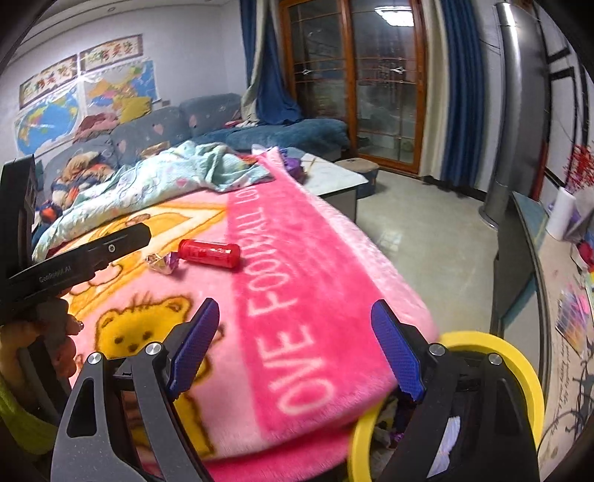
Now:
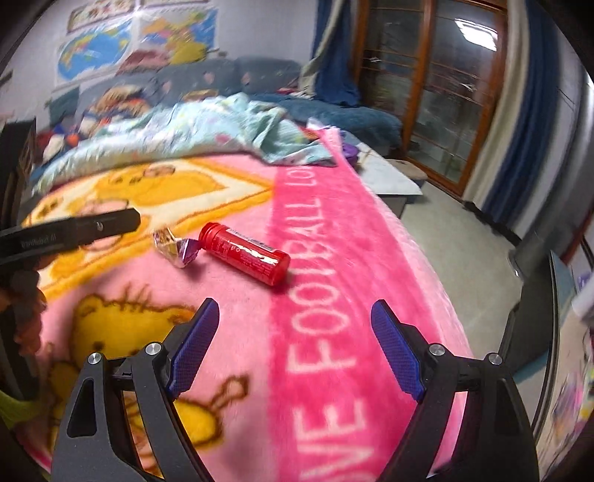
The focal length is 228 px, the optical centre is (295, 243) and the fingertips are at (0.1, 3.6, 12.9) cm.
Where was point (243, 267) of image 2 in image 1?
[210, 260]
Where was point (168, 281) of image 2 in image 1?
[162, 284]
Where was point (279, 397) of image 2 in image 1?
[245, 332]
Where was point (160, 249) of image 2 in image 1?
[153, 267]
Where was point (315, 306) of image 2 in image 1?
[263, 273]
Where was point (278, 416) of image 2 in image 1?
[247, 346]
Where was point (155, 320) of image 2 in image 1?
[157, 310]
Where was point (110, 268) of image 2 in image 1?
[118, 290]
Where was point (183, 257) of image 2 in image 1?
[169, 264]
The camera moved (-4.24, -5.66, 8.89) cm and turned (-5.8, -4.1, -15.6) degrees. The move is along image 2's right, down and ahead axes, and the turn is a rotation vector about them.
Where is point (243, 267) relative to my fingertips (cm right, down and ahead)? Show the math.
In image 1: (210, 260)
Lens distortion: small
Without the rotation = (210, 260) rotated by (5.8, 4.1, 15.6) degrees = (229, 216)
Disparity in y = 216 - 267 = -51 px
Pixels from centre = 216 - 243 = -27 px
Depth = (focal length * move down - pixels from centre * move ahead) / disparity = (228 * (-5.66) - (-27) * 8.89) / (-51) = (-1290.48 - (-240.03)) / (-51) = -1050.45 / (-51) = 20.6 cm
Right of the camera = (x - centre x) * depth / focal length = (243 - 295) * 20.6 / 228 = -4.7 cm
Down from the camera = (y - centre y) * depth / focal length = (267 - 243) * 20.6 / 228 = 2.2 cm
From the fingertips = (right, down, depth) - fingertips = (-4.7, 2.2, 20.6) - (0.1, 3.6, 12.9) = (-4.8, -1.4, 7.7) cm
Would the fingertips close on that exact spot? no
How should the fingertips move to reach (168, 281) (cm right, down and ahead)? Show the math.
In image 1: (162, 284)
Lens distortion: large, but it has little effect on this depth
Without the rotation = (162, 284) rotated by (5.8, 4.1, 15.6) degrees = (181, 226)
Disparity in y = 226 - 281 = -55 px
Pixels from centre = 226 - 243 = -17 px
Depth = (focal length * move down - pixels from centre * move ahead) / disparity = (228 * (-5.66) - (-17) * 8.89) / (-55) = (-1290.48 - (-151.13)) / (-55) = -1139.35 / (-55) = 20.7 cm
Right of the camera ≈ -13.0 cm
Down from the camera ≈ 3.9 cm
From the fingertips = (right, down, depth) - fingertips = (-13.0, 3.9, 20.7) - (0.1, 3.6, 12.9) = (-13.1, 0.3, 7.8) cm
Would the fingertips close on that exact spot? no
